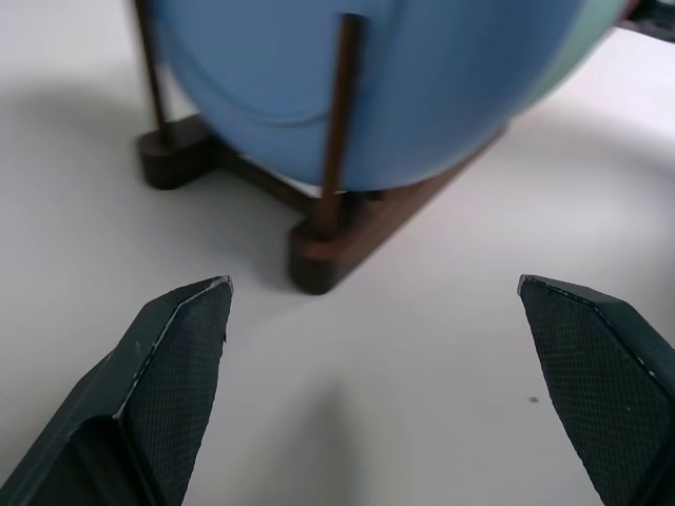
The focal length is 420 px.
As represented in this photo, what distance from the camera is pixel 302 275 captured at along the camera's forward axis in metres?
0.165

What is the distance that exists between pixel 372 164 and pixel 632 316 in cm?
9.1

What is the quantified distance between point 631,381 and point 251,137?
5.74 inches

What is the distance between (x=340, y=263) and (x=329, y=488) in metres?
0.079

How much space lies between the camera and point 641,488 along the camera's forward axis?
0.203ft

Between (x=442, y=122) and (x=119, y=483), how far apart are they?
0.115 metres

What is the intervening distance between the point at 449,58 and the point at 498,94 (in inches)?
0.69

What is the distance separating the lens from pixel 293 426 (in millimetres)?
127

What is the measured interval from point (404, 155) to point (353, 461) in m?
0.097

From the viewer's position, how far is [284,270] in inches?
6.92

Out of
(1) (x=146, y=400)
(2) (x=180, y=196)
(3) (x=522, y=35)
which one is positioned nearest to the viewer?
(1) (x=146, y=400)

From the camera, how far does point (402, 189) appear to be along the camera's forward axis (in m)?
0.198

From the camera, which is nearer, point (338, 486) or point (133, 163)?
point (338, 486)

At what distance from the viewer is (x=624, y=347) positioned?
0.217 feet

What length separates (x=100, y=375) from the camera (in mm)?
61

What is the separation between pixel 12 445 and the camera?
0.366 ft

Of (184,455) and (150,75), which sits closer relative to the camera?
(184,455)

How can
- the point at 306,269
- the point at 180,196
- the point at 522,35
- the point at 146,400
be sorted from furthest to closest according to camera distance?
the point at 180,196, the point at 306,269, the point at 522,35, the point at 146,400

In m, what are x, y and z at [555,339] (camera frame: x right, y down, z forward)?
(0.046, 0.018, 0.087)

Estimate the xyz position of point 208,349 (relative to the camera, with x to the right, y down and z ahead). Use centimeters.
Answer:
(-2.7, 2.0, 8.5)

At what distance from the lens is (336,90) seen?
4.74 inches

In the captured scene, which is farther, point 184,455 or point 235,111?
point 235,111

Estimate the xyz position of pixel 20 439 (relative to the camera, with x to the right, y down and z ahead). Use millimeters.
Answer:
(-88, 51, 113)
